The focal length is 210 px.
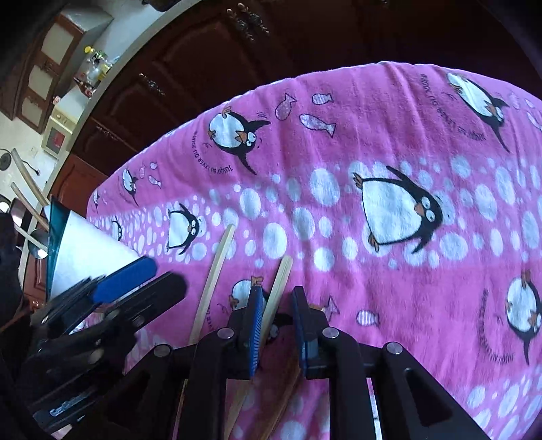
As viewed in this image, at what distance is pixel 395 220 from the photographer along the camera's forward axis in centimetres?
10.8

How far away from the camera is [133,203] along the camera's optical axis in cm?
24.4

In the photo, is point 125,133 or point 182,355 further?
point 125,133

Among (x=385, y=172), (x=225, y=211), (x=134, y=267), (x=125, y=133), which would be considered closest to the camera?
(x=385, y=172)

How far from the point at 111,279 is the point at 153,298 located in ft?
0.197

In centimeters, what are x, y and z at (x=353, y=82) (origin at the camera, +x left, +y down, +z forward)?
(-5.3, -10.3, 10.0)

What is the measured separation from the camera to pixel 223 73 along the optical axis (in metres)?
0.535

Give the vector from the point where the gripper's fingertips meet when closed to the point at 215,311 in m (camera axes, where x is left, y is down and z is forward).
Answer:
(0.045, 0.018, 0.019)

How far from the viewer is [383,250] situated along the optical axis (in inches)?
4.29

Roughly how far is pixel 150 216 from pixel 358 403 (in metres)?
0.269

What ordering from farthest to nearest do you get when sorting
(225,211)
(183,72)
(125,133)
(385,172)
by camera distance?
(125,133) → (183,72) → (225,211) → (385,172)

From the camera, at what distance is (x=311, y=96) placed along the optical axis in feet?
0.379

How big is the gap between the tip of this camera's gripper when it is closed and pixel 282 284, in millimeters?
10

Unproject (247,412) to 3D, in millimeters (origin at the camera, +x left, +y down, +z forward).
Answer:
(18, 118, 107)

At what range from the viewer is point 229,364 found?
66mm

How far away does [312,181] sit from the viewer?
13.2cm

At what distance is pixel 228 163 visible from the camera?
0.521ft

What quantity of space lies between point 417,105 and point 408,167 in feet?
0.145

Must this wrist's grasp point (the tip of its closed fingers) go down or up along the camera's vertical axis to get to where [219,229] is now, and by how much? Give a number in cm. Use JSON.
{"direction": "up", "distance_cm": 4.5}

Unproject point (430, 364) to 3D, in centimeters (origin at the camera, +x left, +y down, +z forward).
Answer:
(-8.5, 6.7, 7.4)

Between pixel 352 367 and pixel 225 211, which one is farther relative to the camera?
pixel 225 211

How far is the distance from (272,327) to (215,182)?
0.413ft

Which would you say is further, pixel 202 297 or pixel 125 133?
pixel 125 133

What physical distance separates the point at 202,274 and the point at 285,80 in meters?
0.168

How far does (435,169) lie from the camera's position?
93mm

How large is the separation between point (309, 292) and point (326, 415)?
7.9 centimetres

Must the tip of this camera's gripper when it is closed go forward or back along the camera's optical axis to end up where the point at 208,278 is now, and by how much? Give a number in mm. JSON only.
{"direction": "forward", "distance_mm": 30}
